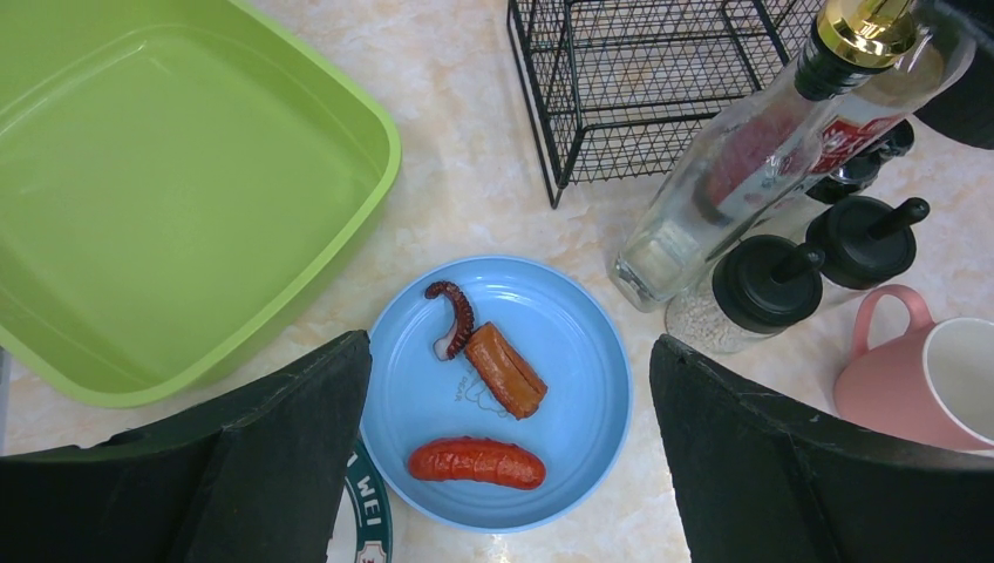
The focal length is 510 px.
<question>What 3D move in camera directions (left/right, up/down, forward/back) takes the blue plate at pixel (429, 399) to the position of the pink mug at pixel (916, 384)? Answer in cm.</question>
<answer>31.6 to the right, 2.3 up, 6.2 back</answer>
<question>in the image, relative to the sausage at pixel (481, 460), is the pink mug left or right?</question>
<answer>right</answer>
<question>is the sausage too wide for a gripper opening of 1.4 cm? Return a boolean.</question>
<answer>True</answer>
